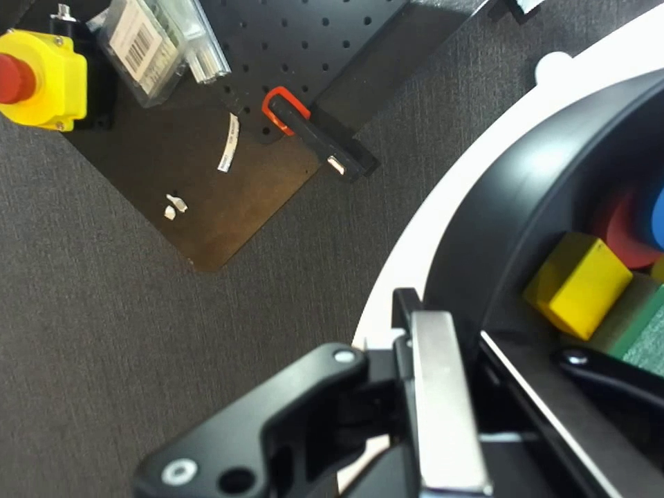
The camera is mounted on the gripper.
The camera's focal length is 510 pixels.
Does the bowl at (x=525, y=187) appear deeper in the image than the point at (x=209, y=110)? Answer yes or no. No
What is the true 3D distance from the point at (x=604, y=121) to the bowl at (x=525, y=187)? Roughly is fine. Use a full sentence. distance from the point at (x=604, y=121) to the bowl at (x=525, y=187) is roughly 2 cm
how far away is the point at (x=604, y=121) from the camera in this shot
Roughly is fine. Use a full sentence. The camera is separated from the point at (x=604, y=121) by 12 cm.
How far back from the lens is the point at (x=227, y=366)? Roughly is fine. Use a full sentence. The camera is separated from the point at (x=227, y=366) by 142 cm.
I'd like to know the distance between the point at (x=421, y=331) and the point at (x=209, y=110). Roughly is fine. Use a full sentence. The vector from the point at (x=421, y=331) to the point at (x=209, y=110) has a length of 40 cm.
From the point at (x=496, y=131), how far is the point at (x=462, y=98)? Roughly is fine. Use a full sentence. distance from the point at (x=496, y=131) to the point at (x=462, y=98) is roughly 71 cm
